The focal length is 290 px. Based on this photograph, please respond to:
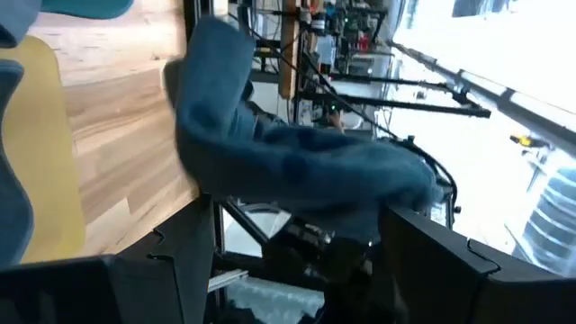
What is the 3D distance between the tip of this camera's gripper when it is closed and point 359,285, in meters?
0.165

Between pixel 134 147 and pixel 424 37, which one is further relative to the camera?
pixel 424 37

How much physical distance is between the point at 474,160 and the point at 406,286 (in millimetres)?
3777

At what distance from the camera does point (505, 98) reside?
2.453m

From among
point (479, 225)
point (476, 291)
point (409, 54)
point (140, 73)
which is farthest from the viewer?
point (409, 54)

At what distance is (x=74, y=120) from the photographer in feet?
1.048

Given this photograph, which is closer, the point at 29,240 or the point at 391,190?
the point at 391,190

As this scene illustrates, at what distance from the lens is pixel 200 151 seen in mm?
102

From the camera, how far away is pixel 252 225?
69.6 cm

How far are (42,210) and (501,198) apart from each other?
3.630m

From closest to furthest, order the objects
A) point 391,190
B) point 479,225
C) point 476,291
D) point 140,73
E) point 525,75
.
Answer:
point 476,291
point 391,190
point 140,73
point 525,75
point 479,225

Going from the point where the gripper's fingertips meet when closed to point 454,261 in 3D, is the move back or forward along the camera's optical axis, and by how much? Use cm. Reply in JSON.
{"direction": "back", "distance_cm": 3.7}

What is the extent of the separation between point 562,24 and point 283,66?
8.060 feet

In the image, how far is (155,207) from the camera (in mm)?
493

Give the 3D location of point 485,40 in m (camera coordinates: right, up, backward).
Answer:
(2.013, 1.282, -2.970)

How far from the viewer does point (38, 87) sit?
0.844 feet

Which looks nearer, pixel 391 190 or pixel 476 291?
pixel 476 291

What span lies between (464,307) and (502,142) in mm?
3669

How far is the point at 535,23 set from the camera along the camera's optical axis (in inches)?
99.84

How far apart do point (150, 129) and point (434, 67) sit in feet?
11.688

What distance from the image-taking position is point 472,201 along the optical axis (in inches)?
126.38

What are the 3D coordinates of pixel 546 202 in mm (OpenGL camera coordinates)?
(2077, -305, -2333)

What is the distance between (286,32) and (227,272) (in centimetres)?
121.1

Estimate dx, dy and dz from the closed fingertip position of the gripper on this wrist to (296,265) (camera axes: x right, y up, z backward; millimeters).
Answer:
(-4, -72, -152)

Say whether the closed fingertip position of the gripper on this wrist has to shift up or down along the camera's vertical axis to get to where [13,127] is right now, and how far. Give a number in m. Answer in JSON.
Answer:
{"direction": "up", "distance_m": 0.051}

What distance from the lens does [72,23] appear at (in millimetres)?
301

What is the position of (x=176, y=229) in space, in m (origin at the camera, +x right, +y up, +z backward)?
(-0.029, -0.016, -0.073)
